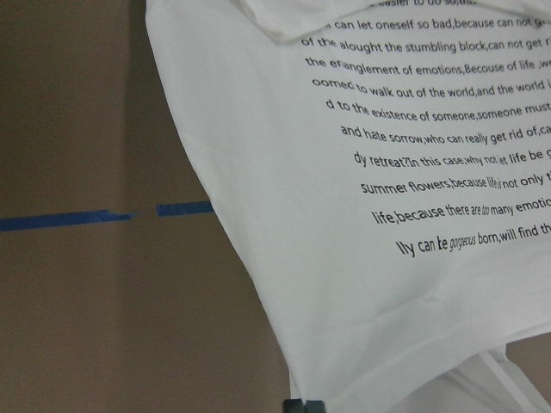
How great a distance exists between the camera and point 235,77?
0.904ft

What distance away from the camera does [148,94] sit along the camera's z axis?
1.056 feet

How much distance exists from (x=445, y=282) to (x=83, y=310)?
0.281 metres

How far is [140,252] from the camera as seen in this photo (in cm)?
33.7

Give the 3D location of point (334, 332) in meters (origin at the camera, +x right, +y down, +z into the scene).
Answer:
(0.033, 0.069, 0.225)

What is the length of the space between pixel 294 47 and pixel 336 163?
0.096 m

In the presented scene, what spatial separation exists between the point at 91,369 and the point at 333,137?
0.277m

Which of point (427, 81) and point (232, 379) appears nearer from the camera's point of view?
point (427, 81)

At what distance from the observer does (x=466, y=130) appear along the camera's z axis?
310 millimetres

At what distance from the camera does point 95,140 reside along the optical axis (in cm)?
31.7

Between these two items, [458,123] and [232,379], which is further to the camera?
[232,379]

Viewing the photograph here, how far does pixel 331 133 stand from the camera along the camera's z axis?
283 mm

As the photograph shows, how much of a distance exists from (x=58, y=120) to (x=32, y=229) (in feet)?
0.286

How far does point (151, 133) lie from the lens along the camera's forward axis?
1.072ft

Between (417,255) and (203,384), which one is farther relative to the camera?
(203,384)

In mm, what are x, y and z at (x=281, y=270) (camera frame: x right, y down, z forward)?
(3, 36, 232)

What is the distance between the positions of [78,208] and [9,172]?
55 mm

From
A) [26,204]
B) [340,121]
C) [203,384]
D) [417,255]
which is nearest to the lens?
[417,255]

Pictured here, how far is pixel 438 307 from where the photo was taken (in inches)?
10.11

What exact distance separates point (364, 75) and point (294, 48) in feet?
0.190

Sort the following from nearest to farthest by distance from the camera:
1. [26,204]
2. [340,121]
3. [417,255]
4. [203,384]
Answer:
[417,255], [340,121], [26,204], [203,384]

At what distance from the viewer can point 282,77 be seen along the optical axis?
0.288 metres

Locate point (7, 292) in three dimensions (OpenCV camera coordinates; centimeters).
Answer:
(-21.2, 6.6, 31.4)
